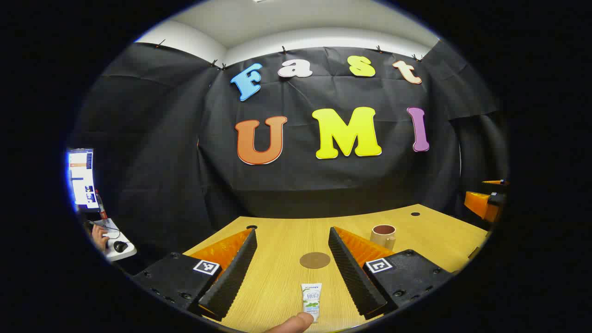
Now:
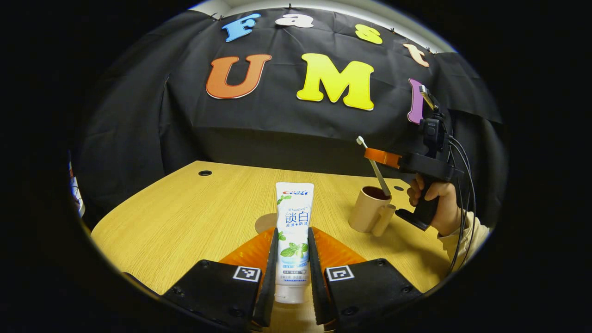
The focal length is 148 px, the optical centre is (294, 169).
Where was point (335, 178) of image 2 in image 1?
[359, 219]
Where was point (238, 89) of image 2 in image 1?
[267, 154]
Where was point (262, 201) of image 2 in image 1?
[303, 244]
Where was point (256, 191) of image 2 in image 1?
[297, 239]
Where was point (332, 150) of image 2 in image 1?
[353, 196]
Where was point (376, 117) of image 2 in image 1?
[385, 159]
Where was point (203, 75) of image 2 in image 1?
[232, 140]
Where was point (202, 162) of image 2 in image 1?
[245, 218]
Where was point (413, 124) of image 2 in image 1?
[420, 153]
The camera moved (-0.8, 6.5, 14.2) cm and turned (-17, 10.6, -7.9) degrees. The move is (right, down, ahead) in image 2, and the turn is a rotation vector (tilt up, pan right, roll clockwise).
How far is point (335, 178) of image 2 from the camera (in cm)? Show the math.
Same point in image 1: (359, 219)
Lens distortion: too large to triangulate
Depth ≈ 61.9 cm
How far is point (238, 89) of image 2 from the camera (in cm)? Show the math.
Same point in image 1: (267, 154)
Lens distortion: too large to triangulate
Depth ≈ 50.9 cm
